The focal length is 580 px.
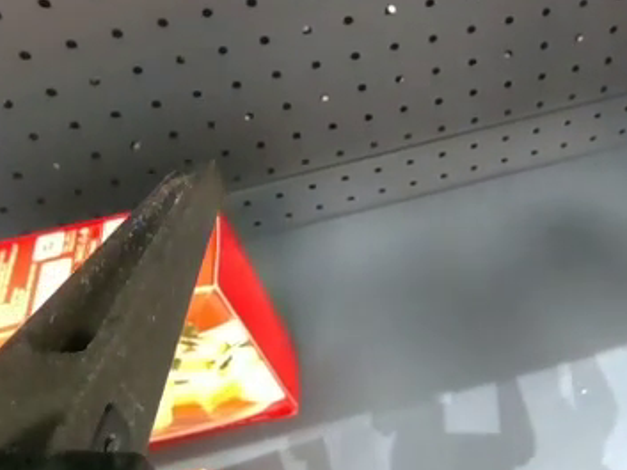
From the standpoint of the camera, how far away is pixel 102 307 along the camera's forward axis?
94 mm

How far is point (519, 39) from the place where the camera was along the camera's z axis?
366mm

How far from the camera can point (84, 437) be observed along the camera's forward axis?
0.264 feet

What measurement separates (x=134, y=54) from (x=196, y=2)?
4.7 cm

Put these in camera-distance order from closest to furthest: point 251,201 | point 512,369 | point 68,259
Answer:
point 68,259 < point 512,369 < point 251,201

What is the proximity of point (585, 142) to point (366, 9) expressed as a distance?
8.54 inches

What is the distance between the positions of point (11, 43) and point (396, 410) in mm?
297

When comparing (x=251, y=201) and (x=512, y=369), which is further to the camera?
(x=251, y=201)

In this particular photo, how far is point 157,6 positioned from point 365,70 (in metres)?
0.127

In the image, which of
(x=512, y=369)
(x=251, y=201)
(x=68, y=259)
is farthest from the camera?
(x=251, y=201)

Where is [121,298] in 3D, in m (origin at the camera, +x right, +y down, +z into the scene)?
(-0.029, 0.010, 0.094)

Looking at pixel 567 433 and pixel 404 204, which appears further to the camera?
pixel 404 204

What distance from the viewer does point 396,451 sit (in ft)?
1.108

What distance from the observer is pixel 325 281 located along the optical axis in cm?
41.9

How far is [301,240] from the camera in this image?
449mm

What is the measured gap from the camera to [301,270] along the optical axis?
431mm

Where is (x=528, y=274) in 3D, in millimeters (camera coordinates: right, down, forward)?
(150, 27, 389)

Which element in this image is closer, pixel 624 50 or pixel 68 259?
pixel 68 259

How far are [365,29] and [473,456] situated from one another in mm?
262

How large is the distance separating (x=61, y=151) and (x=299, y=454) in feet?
0.773

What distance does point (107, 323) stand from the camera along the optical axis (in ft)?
0.296

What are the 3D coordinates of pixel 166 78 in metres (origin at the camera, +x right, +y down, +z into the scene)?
(-0.086, -0.093, 0.358)

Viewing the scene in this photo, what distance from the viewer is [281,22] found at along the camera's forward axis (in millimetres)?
341
